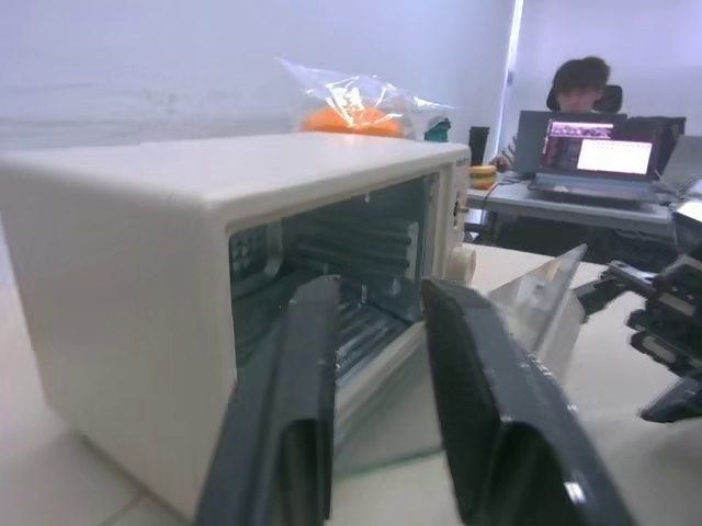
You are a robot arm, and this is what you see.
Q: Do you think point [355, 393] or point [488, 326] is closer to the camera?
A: Point [488, 326].
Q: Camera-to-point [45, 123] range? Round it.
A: 19in.
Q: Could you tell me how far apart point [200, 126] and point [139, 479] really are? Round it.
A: Looks like 21in.
